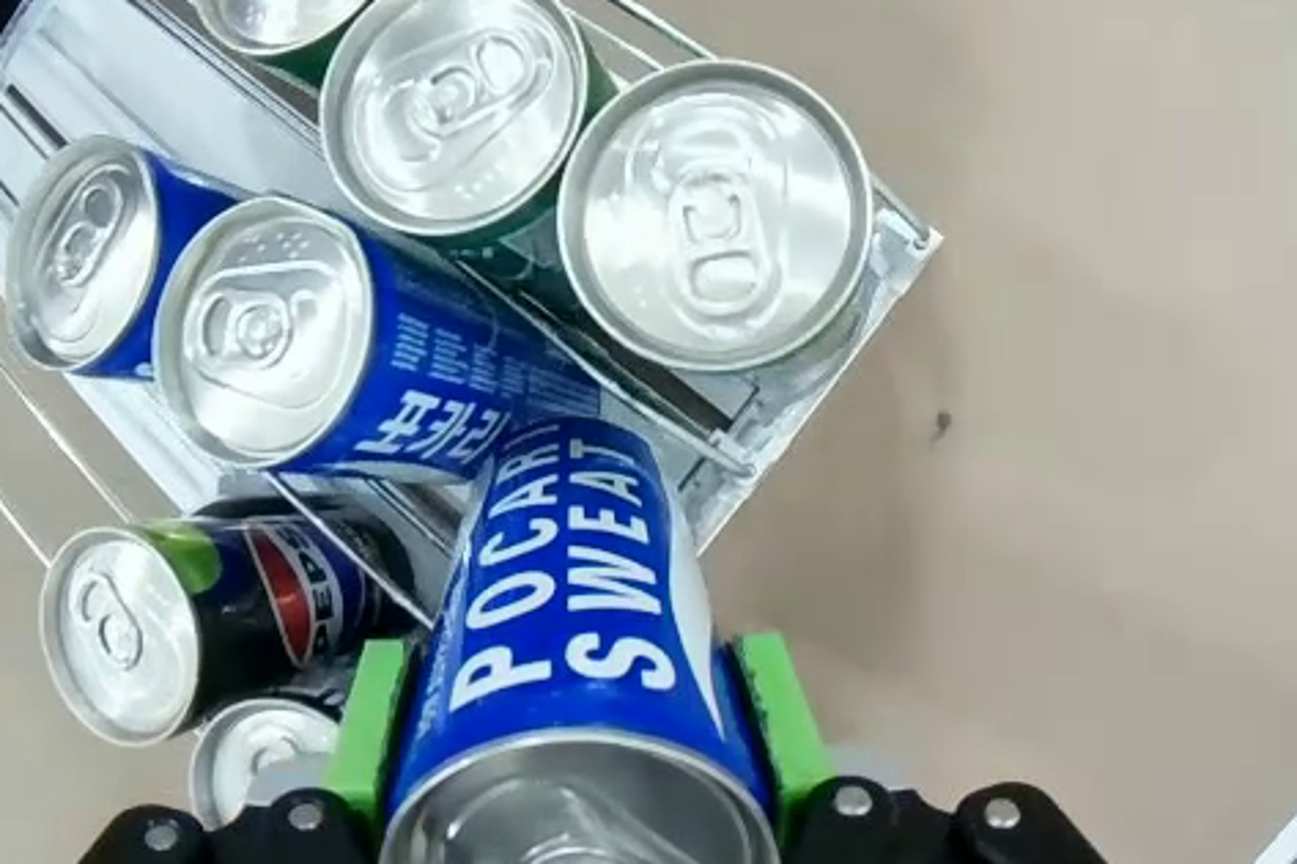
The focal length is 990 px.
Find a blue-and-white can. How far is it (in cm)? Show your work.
Location: (316, 349)
Endpoints: (320, 471), (423, 265)
Size in pixels = √((423 - 320)² + (471 - 265)²) = 230 px
True size ≈ 4.5 cm
Distance from the camera = focal length · true size / size in pixels = 990 · 4.5 / 230 = 19.4 cm
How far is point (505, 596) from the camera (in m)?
0.137
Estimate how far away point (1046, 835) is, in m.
0.094
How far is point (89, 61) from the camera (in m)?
0.367
